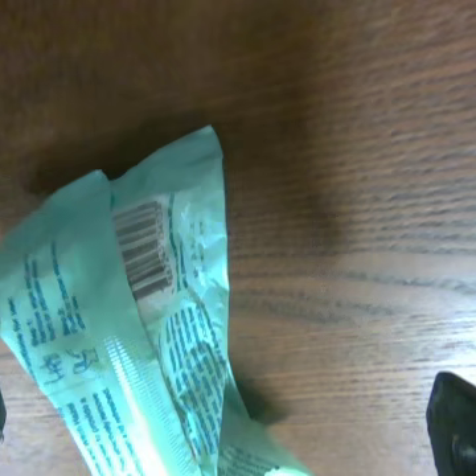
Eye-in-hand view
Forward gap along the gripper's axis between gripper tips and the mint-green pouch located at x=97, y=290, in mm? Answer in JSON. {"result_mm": 19}
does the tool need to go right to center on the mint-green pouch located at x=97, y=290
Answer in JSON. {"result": false}
